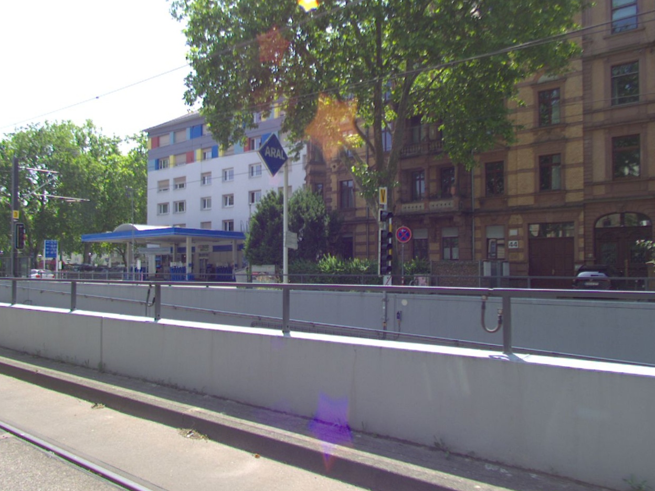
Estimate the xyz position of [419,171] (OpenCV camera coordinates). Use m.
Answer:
(5.75, -4.59, 34.55)

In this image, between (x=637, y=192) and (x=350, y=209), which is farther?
(x=350, y=209)

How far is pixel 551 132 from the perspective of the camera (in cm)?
3016

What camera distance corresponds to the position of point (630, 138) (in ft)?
102

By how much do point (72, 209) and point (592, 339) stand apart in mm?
69983

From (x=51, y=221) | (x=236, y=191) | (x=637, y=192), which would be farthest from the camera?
(x=51, y=221)

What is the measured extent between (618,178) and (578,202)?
2.10 metres

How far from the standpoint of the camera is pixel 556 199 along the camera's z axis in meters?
29.9

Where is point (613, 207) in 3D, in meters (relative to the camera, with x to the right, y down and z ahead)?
(14.41, -1.84, 28.43)

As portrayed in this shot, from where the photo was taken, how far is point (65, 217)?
69.0m

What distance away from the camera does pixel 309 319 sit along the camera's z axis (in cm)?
1436

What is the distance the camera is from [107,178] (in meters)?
72.4

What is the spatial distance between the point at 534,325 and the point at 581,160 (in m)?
21.2

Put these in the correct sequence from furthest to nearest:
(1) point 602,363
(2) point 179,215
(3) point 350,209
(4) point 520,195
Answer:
(2) point 179,215
(3) point 350,209
(4) point 520,195
(1) point 602,363

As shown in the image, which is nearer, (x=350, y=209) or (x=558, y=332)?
(x=558, y=332)

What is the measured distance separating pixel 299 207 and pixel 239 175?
24779 millimetres

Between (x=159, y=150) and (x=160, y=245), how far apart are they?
11.8 meters

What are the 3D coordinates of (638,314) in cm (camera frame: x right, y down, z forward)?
(560, 123, 1017)

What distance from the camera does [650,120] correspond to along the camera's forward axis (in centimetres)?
2776

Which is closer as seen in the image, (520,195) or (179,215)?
(520,195)

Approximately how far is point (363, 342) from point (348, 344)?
44 centimetres

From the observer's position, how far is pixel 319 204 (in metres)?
33.2

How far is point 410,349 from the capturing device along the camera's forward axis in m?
12.7
